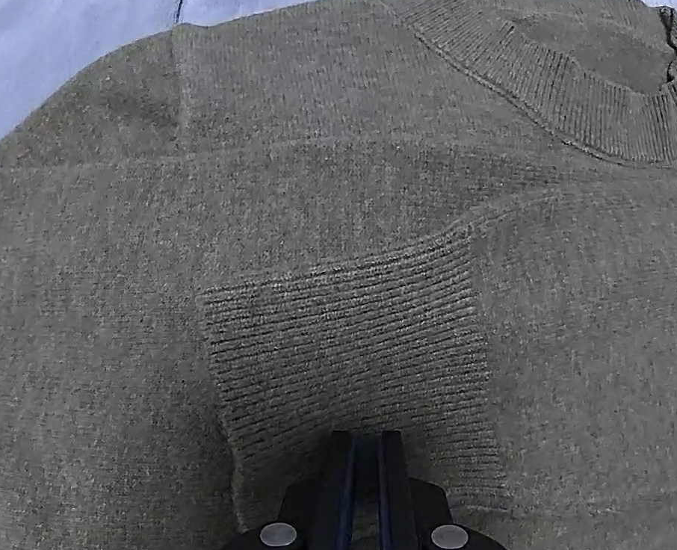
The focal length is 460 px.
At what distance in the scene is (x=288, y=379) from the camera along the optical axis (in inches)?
4.67

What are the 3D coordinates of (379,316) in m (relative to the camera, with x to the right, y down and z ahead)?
(0.011, 0.011, 0.124)

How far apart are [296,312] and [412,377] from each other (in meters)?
0.036

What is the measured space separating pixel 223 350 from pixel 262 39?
0.109 metres

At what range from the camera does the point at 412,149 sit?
0.137m

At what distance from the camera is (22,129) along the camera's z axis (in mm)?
136

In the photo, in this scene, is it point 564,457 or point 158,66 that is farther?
point 158,66

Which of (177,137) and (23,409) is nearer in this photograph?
(23,409)

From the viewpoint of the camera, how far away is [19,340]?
4.37 inches

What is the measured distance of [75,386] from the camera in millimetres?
110

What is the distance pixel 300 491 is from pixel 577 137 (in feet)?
0.487

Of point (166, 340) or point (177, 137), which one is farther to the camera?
point (177, 137)

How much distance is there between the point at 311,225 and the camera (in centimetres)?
12.9

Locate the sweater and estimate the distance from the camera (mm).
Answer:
[78, 340], 114 mm

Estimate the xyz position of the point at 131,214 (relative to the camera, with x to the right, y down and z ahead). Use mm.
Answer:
(-62, -20, 128)

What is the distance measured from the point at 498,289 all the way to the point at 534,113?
0.066 metres

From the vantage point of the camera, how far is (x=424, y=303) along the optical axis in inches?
4.99

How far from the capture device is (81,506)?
0.100m
